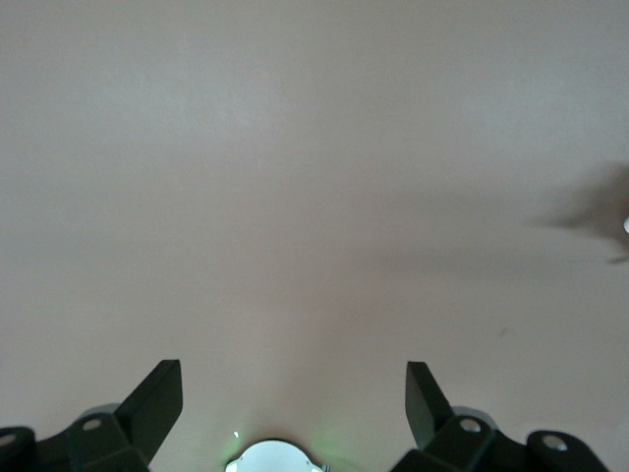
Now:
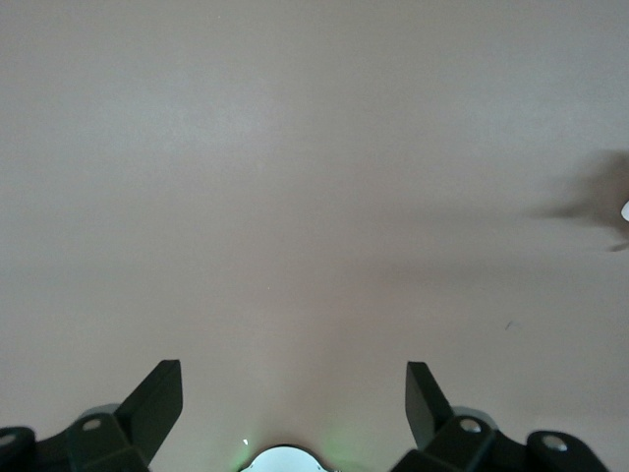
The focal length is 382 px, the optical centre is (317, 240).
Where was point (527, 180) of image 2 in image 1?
[531, 189]
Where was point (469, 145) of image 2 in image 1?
[475, 150]
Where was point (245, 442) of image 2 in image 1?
[235, 434]
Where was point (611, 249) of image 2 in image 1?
[612, 261]
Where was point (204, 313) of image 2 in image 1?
[199, 307]
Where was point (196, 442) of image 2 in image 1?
[187, 433]
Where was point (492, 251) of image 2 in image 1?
[492, 258]
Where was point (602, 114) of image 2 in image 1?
[613, 125]
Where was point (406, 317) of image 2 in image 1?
[401, 320]
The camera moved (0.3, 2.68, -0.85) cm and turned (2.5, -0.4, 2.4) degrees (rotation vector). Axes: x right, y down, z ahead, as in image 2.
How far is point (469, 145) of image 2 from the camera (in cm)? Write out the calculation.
Same point in image 1: (475, 150)
Lens distortion: small
Without the rotation = (475, 150) rotated by (-2.5, 0.4, -2.4) degrees = (473, 161)
Parallax in y = 161 - 145 = 16 px
Pixels from centre = 161 - 240 = -79 px
Depth = (focal length * move down - pixels from centre * move ahead) / parallax = (382 * 2.68 - (-79) * (-0.85)) / 16 = (1023.76 - 67.15) / 16 = 956.61 / 16 = 59.8 cm
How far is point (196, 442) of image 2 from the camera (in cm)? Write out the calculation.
Same point in image 1: (187, 433)
Lens distortion: small
Without the rotation = (187, 433) rotated by (-2.5, 0.4, -2.4) degrees = (196, 459)
Parallax in y = 459 - 442 = 17 px
Pixels from centre = 459 - 240 = 219 px
Depth = (focal length * move down - pixels from centre * move ahead) / parallax = (382 * 2.68 - 219 * (-0.85)) / 17 = (1023.76 - (-186.15)) / 17 = 1209.91 / 17 = 71.2 cm
